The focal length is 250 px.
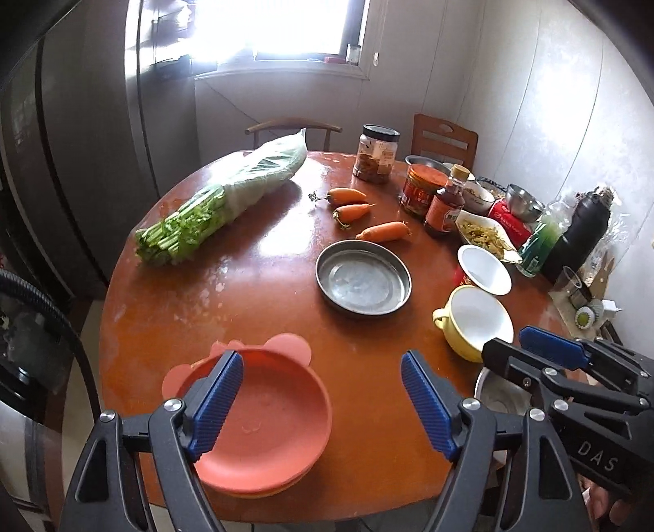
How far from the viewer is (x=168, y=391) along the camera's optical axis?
0.189 metres

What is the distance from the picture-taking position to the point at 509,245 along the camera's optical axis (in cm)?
46.9

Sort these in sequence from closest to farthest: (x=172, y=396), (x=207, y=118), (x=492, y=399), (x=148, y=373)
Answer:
(x=172, y=396) → (x=148, y=373) → (x=492, y=399) → (x=207, y=118)

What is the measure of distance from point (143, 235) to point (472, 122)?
1619mm

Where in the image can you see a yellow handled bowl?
(476, 321)

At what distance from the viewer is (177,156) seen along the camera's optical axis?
912mm

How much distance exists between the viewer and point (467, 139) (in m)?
1.132

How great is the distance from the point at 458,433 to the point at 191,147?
4.658 ft

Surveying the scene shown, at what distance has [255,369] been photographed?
0.221 m

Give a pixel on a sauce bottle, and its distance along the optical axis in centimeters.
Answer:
(444, 205), 42.8 centimeters

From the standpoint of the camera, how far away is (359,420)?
0.743 ft

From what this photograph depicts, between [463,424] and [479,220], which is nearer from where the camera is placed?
[463,424]

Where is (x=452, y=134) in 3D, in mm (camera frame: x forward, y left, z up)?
(1134, -689, 742)

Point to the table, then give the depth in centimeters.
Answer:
(266, 287), 33.6 centimeters

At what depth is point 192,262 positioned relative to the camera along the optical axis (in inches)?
13.79

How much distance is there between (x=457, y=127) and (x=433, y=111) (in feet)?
0.725

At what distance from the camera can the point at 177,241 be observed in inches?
12.58

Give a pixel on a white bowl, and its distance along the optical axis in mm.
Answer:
(485,270), 392 mm

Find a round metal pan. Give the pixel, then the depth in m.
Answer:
(363, 283), 0.363 m

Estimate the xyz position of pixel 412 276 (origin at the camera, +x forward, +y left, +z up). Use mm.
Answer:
(389, -138, -16)

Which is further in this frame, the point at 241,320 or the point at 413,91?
the point at 413,91

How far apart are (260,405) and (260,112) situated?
1.373 m
